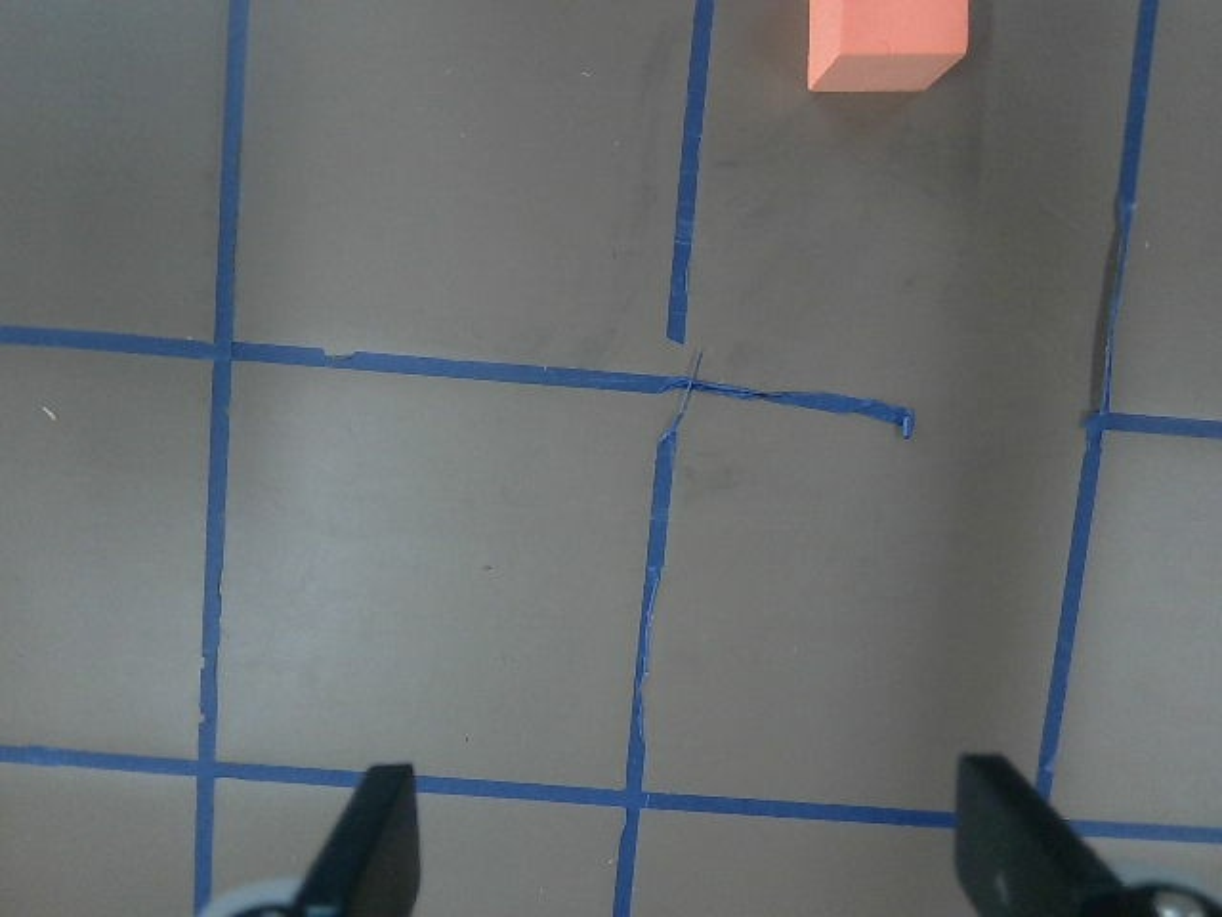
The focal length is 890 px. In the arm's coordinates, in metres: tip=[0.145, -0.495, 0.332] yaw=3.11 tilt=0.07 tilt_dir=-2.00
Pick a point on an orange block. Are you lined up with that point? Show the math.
Orange block: pixel (871, 46)
Going straight down, the gripper lands at: (627, 539)
Gap right in the image ≈ 0.118 m
Gap up in the image ≈ 0.237 m
Image right, in the arm's axes = (cos(yaw), sin(yaw)) = (cos(3.11), sin(3.11)) = (-1.000, 0.032)
Image up, in the arm's axes = (-sin(yaw), cos(yaw)) = (-0.032, -1.000)
Move = gap right × image right + gap up × image up = 0.118 × (-1.000, 0.032) + 0.237 × (-0.032, -1.000) = (-0.126, -0.233) m
New position = tip + move = (0.145, -0.495) + (-0.126, -0.233) = (0.019, -0.728) m
Distance to move = √((-0.126)² + (-0.233)²) = 0.265 m
Lined up (within 0.02 m)? 0.265 ≥ 0.02, so no
